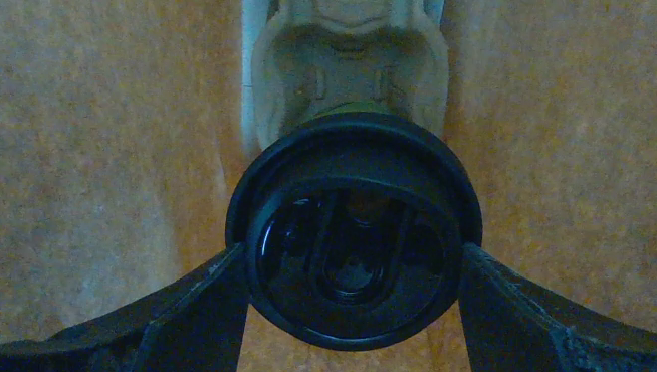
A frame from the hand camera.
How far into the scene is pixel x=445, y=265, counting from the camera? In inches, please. 5.2 in
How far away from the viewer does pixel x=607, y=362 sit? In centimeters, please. 5.4 cm
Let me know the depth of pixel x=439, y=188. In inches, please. 5.1 in
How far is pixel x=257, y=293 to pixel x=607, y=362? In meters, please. 0.103 m
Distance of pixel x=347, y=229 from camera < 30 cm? yes
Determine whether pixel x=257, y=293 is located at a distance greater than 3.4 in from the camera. yes
